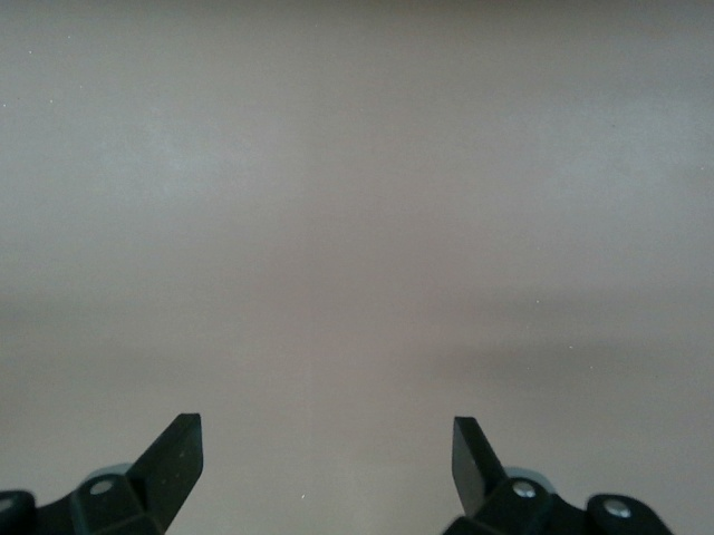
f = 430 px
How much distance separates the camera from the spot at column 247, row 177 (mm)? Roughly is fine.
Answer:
552
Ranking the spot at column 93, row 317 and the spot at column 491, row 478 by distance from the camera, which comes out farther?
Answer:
spot at column 93, row 317
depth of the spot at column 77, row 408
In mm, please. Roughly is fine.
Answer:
597
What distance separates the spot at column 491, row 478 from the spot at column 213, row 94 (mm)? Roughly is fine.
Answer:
551
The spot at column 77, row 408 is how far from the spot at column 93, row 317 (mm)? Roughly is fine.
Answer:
136
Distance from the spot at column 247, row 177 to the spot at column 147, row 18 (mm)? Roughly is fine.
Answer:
226
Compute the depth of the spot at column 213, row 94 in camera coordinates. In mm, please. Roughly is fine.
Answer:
538
